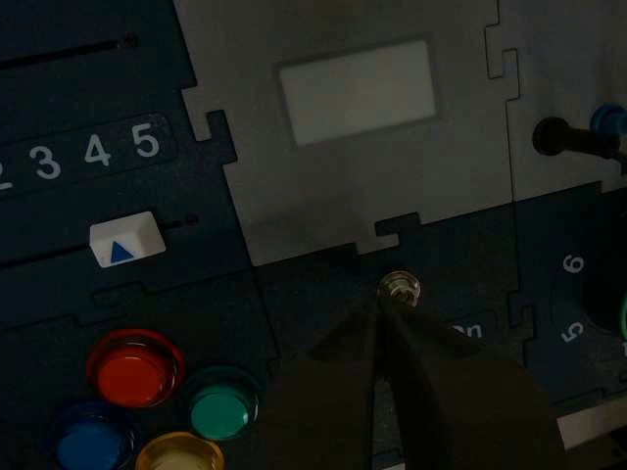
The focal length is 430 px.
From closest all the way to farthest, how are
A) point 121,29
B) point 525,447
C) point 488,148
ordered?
point 525,447 < point 121,29 < point 488,148

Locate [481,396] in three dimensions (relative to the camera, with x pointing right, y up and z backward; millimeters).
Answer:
(30, -28, -72)

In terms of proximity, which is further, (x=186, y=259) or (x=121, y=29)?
(x=186, y=259)

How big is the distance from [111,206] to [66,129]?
0.025 metres

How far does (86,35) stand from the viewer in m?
0.125

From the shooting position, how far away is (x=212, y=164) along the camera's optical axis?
0.140 metres

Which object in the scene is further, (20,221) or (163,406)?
(163,406)

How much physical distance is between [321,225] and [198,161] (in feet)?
0.151

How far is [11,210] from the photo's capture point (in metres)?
0.137

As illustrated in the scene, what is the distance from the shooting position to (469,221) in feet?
0.508

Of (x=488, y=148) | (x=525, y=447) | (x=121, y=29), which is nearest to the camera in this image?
(x=525, y=447)

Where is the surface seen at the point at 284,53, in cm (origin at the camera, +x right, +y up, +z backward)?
(-0.9, 5.6, -13.2)

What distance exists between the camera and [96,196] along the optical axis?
0.457ft

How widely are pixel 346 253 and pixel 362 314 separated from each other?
3.9 centimetres

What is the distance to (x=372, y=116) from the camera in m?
0.141

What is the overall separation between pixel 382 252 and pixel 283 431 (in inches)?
3.73

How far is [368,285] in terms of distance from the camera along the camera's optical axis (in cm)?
15.8

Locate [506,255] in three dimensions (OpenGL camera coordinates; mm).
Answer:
(76, -8, -161)

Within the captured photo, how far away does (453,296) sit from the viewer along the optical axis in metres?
0.163

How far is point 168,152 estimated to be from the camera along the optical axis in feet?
0.452

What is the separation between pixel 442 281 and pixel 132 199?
113mm

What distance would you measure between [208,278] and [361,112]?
0.077 meters
